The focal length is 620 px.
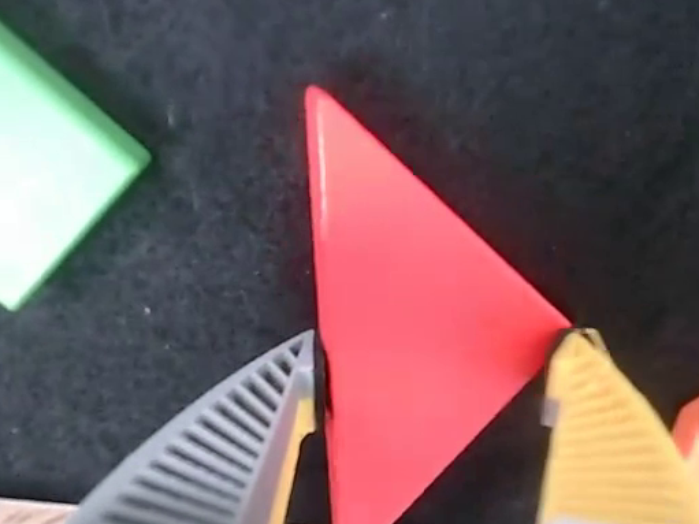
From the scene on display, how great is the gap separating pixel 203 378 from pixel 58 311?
0.094 ft

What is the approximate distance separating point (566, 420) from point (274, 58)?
73 mm

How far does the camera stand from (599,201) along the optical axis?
0.107 m

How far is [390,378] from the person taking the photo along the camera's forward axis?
0.371ft

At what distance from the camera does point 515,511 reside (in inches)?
5.43

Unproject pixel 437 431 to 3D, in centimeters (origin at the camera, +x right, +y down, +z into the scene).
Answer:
(1.6, 3.2, 11.8)

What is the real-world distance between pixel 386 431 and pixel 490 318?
29 mm

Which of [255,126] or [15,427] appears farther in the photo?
[15,427]

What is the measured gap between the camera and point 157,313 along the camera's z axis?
11.4cm

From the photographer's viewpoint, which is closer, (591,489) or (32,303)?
(591,489)

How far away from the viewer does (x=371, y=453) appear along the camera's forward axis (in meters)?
0.119

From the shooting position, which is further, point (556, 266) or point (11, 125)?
point (556, 266)

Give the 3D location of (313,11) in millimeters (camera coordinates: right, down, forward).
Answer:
(-5, -38, 94)

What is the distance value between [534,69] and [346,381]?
6.2cm

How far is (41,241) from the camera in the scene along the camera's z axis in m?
0.097

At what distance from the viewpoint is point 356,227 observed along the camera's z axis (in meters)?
0.101

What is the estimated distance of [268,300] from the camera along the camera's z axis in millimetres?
113

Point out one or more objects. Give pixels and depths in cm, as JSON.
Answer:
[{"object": "red triangle", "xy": [412, 357], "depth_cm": 11.2}, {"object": "green square", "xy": [15, 194], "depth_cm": 9.3}]
